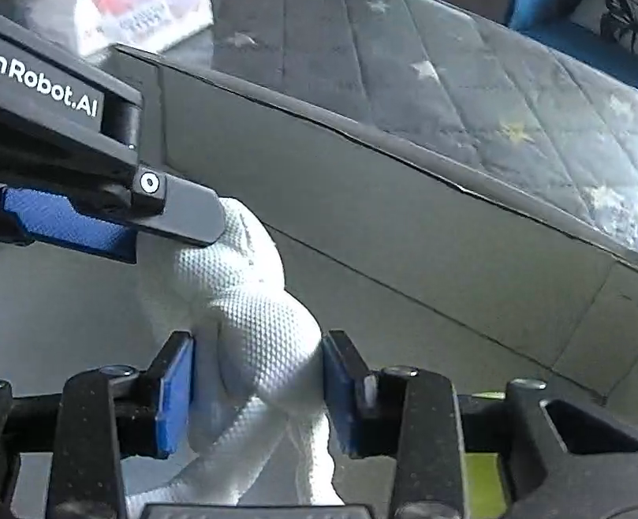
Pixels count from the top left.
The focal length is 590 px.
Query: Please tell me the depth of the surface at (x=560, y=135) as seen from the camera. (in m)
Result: ~0.345 m
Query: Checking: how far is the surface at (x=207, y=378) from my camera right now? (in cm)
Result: ~13.7 cm
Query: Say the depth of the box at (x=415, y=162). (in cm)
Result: ~21.1 cm
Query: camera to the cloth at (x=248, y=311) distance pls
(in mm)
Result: ~138 mm
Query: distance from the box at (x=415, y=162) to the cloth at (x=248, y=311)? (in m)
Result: ~0.102 m
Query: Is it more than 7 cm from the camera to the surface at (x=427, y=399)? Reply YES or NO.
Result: YES
